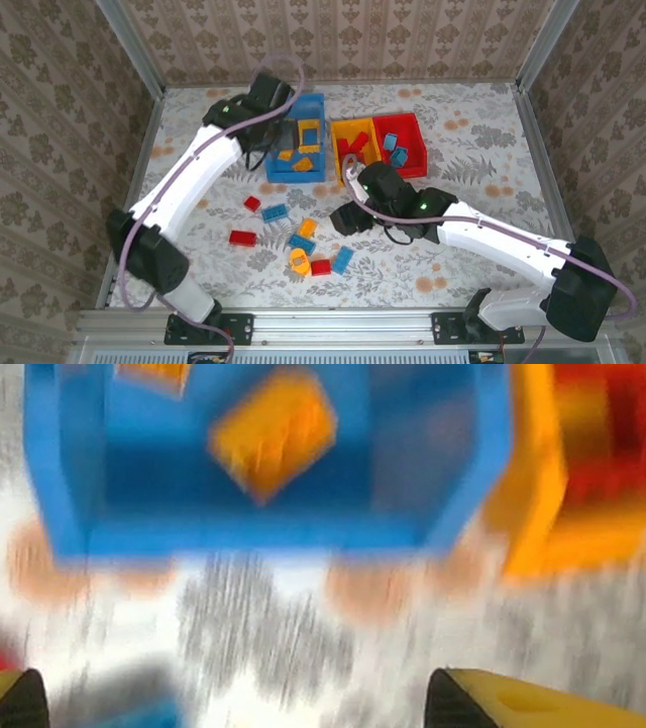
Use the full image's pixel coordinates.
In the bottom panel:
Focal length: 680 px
Give the along-axis distance from the fingertip plane to the blue bin located at [271, 531]. Report lengths in mm.
about 153 mm

Looking at the gripper, is the blue bin located at [271, 531] off to its left or its right?
right

